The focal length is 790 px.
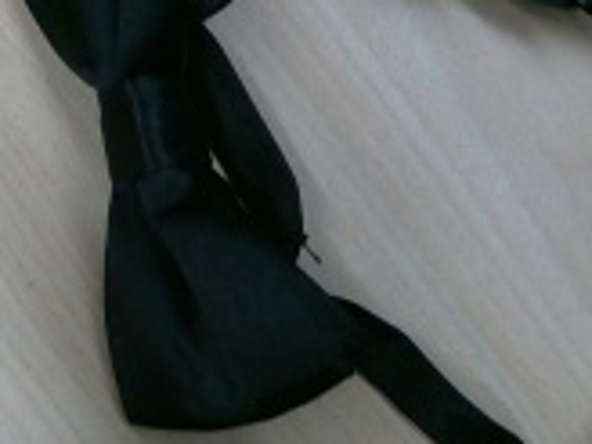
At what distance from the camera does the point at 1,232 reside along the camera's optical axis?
138 mm

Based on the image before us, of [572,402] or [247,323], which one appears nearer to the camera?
[247,323]

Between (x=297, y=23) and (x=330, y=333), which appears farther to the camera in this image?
(x=297, y=23)

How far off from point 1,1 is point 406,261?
0.090 meters

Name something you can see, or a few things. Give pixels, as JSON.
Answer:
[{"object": "black satin bow tie", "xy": [185, 211]}]

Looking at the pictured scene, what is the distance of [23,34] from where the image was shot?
0.455ft

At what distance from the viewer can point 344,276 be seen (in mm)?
150

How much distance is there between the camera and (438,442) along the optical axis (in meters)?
0.152

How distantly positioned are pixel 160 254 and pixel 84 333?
26 millimetres

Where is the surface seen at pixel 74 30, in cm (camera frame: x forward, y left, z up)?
(13.3, 3.9, 3.4)

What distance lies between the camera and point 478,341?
15.4 cm

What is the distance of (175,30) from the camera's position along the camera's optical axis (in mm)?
125

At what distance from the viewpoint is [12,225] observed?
0.138m

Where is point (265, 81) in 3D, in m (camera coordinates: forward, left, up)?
(0.147, 0.006, 0.026)

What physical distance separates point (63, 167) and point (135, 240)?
0.89 inches

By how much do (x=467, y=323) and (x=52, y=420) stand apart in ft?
0.259

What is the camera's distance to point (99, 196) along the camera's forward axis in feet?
0.463
